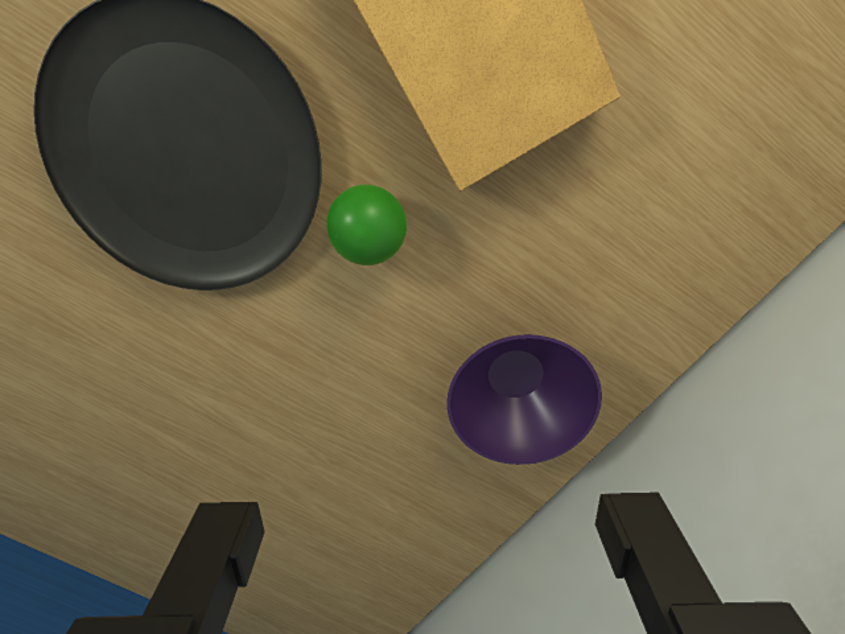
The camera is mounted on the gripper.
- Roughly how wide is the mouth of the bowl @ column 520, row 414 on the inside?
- 135 millimeters
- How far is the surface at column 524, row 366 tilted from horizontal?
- 0°
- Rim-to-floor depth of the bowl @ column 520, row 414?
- 52 millimeters
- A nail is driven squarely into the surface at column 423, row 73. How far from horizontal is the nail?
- 90°
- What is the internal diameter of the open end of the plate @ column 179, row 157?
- 234 millimeters
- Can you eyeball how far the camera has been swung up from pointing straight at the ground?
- 24°
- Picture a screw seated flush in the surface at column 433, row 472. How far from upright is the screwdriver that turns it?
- 0°
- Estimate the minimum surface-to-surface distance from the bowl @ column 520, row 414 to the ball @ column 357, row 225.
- 110 millimeters
